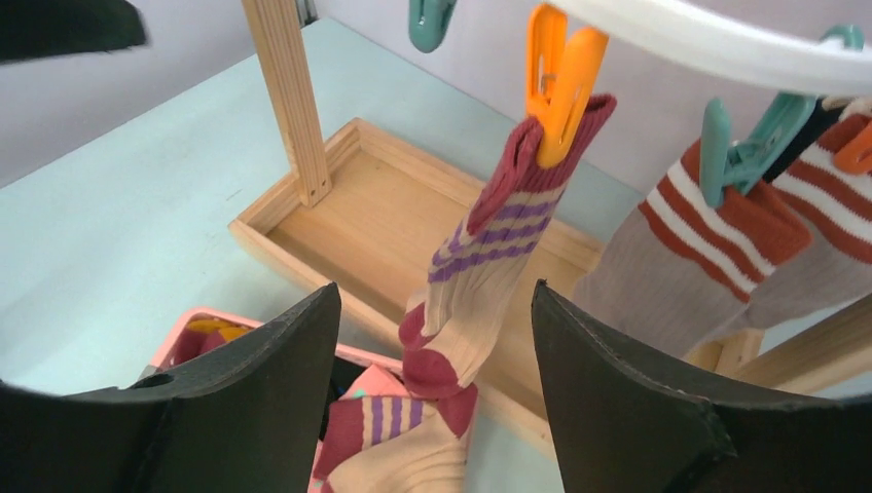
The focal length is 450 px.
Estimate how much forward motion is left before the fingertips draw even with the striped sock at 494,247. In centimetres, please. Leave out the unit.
5.8
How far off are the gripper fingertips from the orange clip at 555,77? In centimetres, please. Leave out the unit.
8.7
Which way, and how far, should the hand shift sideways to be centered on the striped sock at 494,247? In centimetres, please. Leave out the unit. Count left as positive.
-2.9
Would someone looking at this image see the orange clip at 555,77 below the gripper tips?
no
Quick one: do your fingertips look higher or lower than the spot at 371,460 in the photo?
higher
